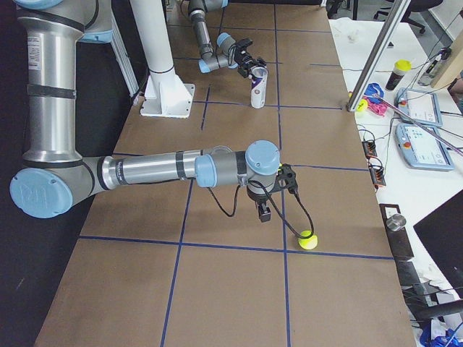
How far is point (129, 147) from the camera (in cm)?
129.2
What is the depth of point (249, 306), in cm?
89.8
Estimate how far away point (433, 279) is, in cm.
102.8
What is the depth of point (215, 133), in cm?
134.6
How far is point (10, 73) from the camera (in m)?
0.742
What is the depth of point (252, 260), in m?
0.985
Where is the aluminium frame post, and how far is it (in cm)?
(396, 19), 103.8 cm
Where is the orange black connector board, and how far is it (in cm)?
(376, 169), 129.9 cm
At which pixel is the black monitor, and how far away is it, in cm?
(439, 232), 89.7 cm
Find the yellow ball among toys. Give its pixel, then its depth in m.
(362, 105), 1.547 m
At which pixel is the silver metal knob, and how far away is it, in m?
(395, 223), 1.079 m
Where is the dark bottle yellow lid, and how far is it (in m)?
(401, 66), 1.560 m
